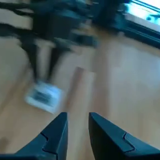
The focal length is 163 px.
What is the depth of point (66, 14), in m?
0.21
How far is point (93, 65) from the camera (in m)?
0.38
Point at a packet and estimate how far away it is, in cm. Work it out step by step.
Location: (43, 96)
Opposite edges: (29, 90), (60, 102)
Span in the image = √((60 - 29)² + (102 - 90)²) = 33 px
Actual span ≈ 6.0 cm
Distance from the camera = focal length × actual span / span in the image = 163 × 6.0 / 33 = 29.6 cm
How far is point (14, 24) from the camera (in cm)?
40.4
